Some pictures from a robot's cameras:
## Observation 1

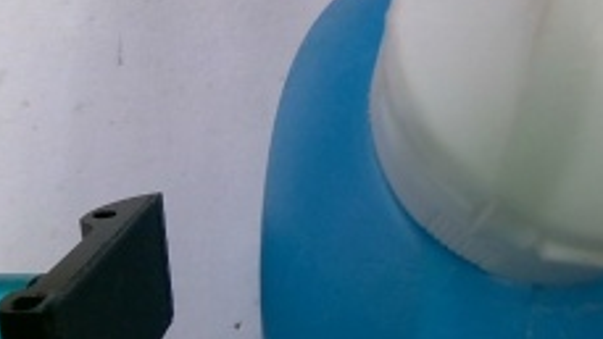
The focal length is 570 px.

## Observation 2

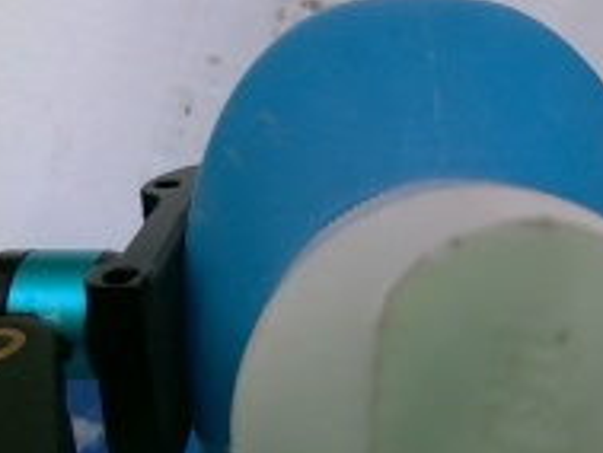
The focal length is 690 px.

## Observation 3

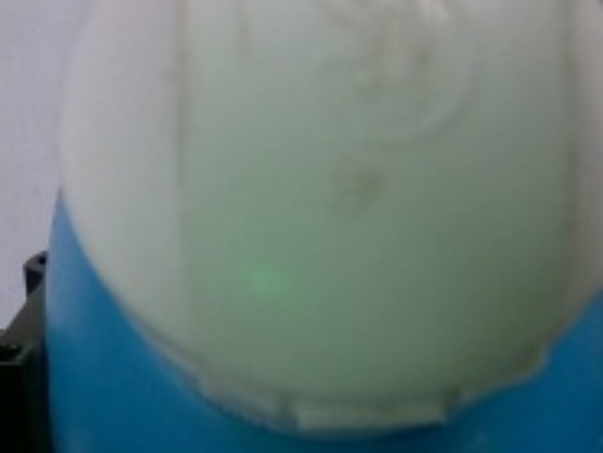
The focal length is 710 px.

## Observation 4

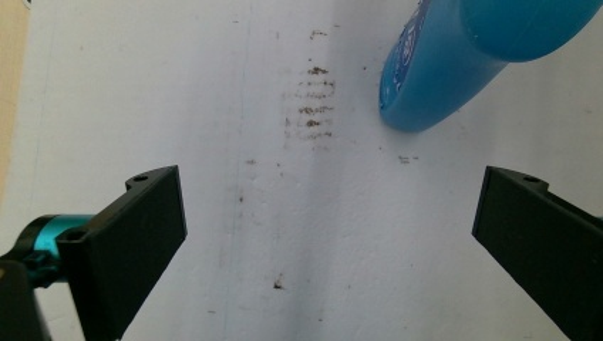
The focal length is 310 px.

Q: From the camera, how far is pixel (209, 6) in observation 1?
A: Maybe 26.5 cm.
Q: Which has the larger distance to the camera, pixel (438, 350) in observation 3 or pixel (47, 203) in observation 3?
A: Pixel (47, 203) in observation 3 is further away.
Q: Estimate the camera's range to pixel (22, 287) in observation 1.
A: Pixel (22, 287) in observation 1 sits about 8.1 cm away.
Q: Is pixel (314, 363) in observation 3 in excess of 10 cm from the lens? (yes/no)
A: No
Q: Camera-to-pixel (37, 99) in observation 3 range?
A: The camera is 24.7 cm from pixel (37, 99) in observation 3.
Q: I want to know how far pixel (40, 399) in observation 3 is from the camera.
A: It's 7.9 cm away.
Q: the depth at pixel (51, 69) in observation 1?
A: Estimated at 25.1 cm.
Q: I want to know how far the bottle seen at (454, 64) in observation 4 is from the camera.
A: Roughly 13.6 cm.
